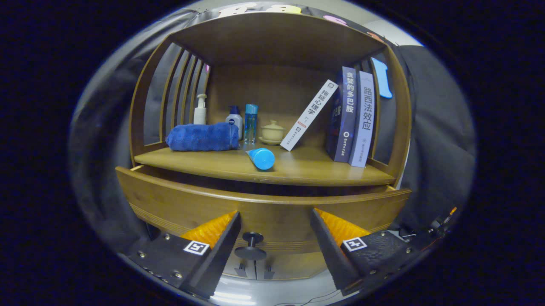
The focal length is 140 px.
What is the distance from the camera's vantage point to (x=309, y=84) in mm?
527

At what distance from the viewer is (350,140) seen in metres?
0.29

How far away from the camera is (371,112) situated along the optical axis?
0.24 m

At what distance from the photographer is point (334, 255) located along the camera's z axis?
0.07 m

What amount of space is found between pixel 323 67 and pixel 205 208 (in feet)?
2.03

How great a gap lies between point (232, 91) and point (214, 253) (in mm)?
648

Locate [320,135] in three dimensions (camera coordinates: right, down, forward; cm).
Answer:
(18.5, -11.0, 55.8)

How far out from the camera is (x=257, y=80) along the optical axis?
0.52 meters

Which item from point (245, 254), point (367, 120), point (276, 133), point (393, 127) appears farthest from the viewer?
point (393, 127)

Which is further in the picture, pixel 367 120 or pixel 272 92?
pixel 272 92

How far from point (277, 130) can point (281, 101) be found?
174 mm

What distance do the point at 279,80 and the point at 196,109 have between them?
373mm

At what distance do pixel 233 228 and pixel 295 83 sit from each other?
0.63 m

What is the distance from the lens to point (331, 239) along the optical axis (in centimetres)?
8.1

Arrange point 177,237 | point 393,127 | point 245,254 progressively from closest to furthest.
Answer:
point 177,237 < point 245,254 < point 393,127

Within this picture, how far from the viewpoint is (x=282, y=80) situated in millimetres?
522

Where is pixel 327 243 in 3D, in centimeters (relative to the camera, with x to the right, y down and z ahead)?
(3.9, 7.5, 8.3)

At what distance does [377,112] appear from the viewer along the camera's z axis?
257 mm

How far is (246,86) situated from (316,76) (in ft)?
1.05

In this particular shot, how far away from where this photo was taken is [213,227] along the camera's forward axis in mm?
100

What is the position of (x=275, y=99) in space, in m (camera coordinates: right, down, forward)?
(-0.004, -0.292, 0.552)

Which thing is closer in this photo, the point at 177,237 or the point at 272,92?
the point at 177,237

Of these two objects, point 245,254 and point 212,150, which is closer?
point 245,254
